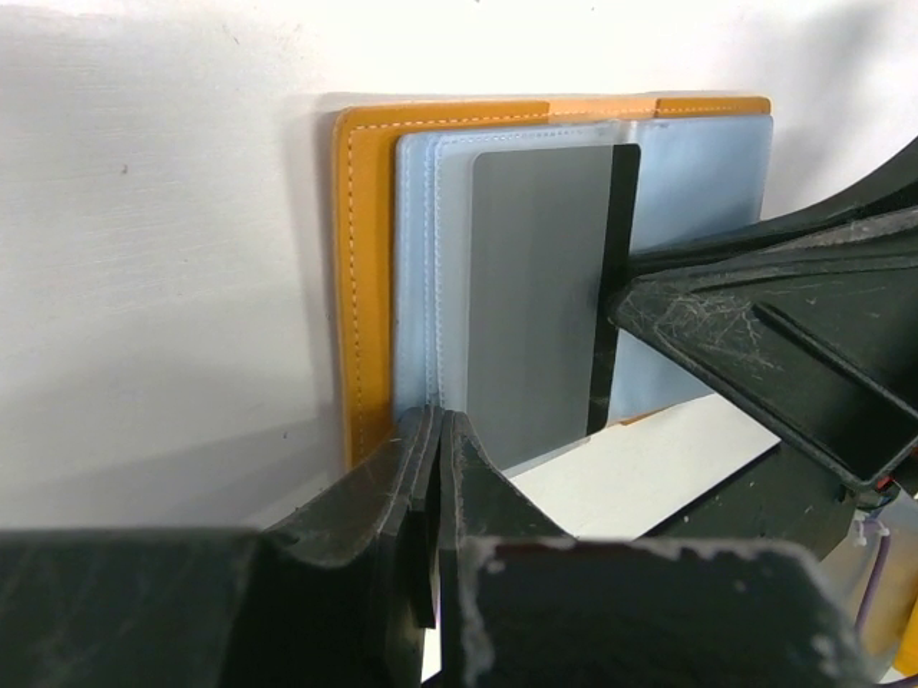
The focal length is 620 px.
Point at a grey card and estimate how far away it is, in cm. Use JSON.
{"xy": [540, 189], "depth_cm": 15.0}
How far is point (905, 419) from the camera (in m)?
0.156
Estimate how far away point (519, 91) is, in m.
0.146
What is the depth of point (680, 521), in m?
0.279
